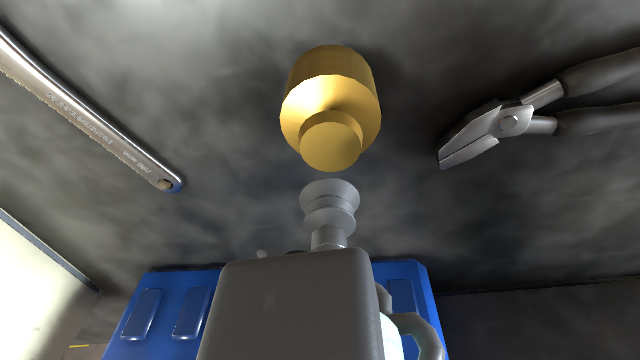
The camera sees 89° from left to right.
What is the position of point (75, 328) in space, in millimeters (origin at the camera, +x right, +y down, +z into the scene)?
(-261, 158, 350)

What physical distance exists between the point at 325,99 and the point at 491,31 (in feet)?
0.346

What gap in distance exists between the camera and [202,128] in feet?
0.770

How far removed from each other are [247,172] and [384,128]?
0.112 meters

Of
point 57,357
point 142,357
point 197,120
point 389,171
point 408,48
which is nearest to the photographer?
point 408,48

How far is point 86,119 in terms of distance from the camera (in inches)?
8.68

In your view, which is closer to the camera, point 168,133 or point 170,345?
point 168,133

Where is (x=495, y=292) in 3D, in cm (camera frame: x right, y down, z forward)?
(18.9, 12.1, 35.3)

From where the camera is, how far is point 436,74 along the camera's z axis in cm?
20.4

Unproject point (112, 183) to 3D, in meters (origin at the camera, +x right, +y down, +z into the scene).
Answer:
(-0.173, 0.003, 0.273)

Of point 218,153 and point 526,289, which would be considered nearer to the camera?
point 218,153

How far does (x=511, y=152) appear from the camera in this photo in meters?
0.242

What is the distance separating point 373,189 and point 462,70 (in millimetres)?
111

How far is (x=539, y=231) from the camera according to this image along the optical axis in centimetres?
30.1

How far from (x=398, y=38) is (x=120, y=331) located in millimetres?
334

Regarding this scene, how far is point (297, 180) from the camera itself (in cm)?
26.6

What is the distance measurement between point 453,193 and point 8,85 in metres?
0.328

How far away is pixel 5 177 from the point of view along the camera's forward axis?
272 mm

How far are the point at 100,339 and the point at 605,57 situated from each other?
65.1 centimetres

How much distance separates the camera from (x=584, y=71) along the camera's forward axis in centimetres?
18.8

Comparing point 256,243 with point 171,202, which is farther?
point 256,243

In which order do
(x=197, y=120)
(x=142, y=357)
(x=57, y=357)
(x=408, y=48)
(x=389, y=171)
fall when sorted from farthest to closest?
(x=57, y=357), (x=142, y=357), (x=389, y=171), (x=197, y=120), (x=408, y=48)

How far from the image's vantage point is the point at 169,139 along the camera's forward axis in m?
0.242
